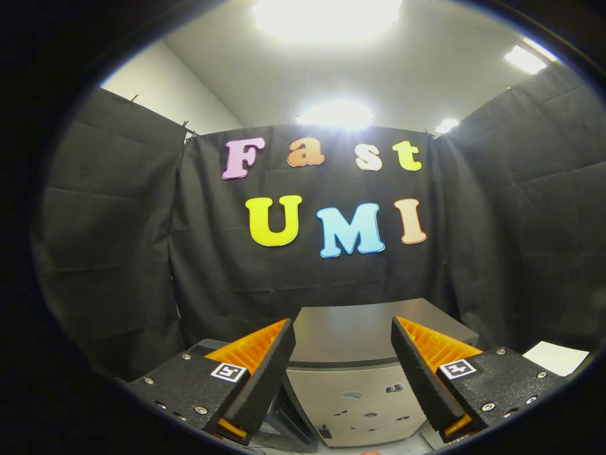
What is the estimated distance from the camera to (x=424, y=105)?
2.164 meters

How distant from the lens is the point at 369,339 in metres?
0.336

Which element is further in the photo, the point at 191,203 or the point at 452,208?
the point at 191,203

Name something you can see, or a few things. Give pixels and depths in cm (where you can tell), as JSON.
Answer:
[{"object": "washing machine", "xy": [353, 379], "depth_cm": 26.7}, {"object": "white sheet", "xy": [555, 357]}]

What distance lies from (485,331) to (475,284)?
1.022ft

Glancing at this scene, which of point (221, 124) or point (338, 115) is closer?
point (221, 124)

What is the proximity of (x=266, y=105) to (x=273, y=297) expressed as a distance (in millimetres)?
2831

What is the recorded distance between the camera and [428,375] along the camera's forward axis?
57mm

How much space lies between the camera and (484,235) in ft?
2.371

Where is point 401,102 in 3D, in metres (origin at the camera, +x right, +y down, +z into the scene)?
(1.268, -2.119, 2.199)

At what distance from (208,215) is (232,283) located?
470mm

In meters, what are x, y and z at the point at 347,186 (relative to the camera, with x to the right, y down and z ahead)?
(0.253, -0.281, 1.171)

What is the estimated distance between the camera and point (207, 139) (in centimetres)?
126.7

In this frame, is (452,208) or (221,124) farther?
(221,124)

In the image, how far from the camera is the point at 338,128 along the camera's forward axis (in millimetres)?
1290

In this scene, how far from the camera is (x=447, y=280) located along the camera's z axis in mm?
932

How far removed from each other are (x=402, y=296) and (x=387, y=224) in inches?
18.97

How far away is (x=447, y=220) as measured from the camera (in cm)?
99.8
